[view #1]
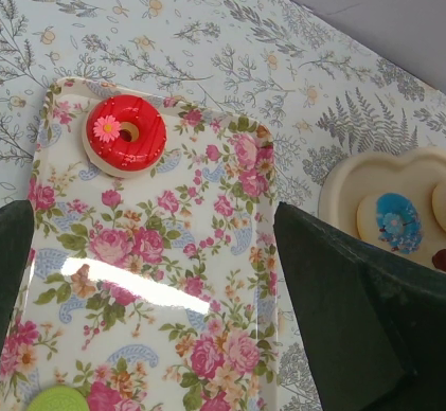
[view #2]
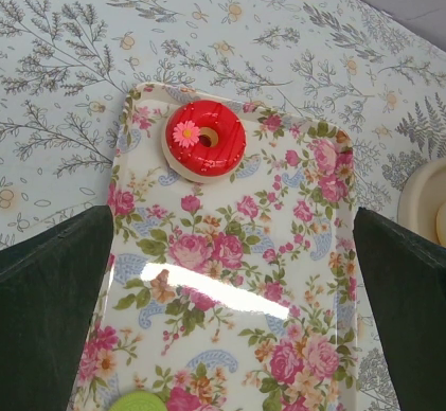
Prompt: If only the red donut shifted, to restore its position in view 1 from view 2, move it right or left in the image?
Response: left

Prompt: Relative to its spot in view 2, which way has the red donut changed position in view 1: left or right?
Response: left

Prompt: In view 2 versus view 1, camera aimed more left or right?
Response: left

